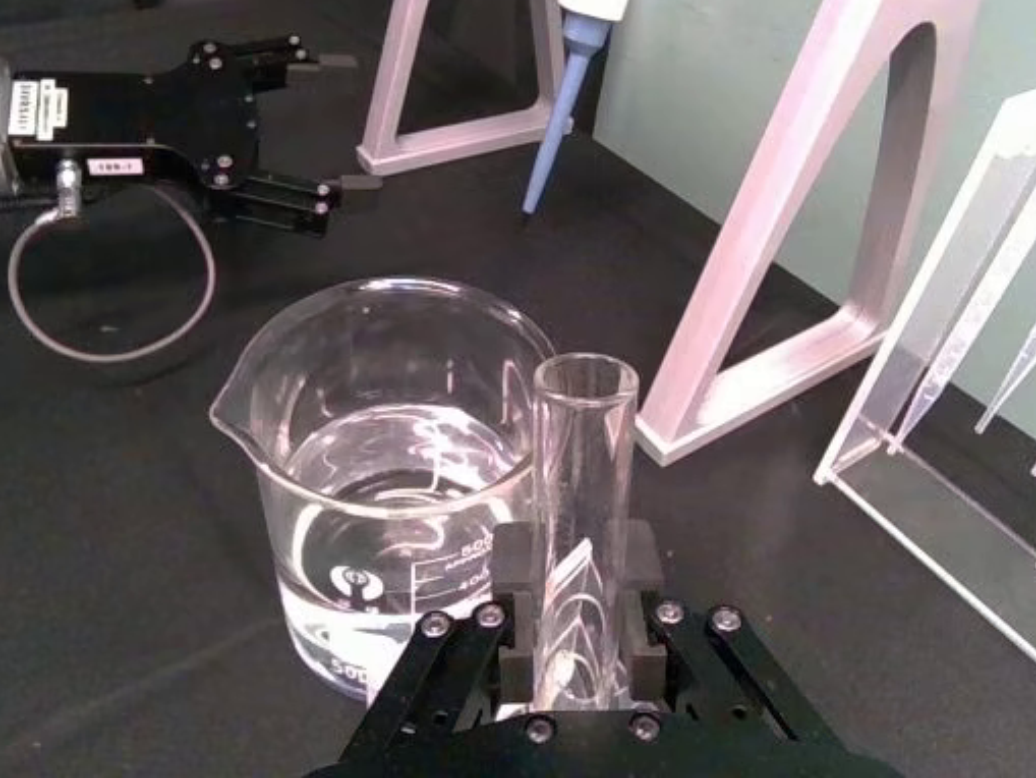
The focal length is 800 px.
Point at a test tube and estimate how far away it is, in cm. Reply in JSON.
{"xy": [568, 471], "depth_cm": 13.6}
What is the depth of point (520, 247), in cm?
49.1
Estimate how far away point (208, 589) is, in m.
0.301
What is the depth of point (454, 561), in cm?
21.7
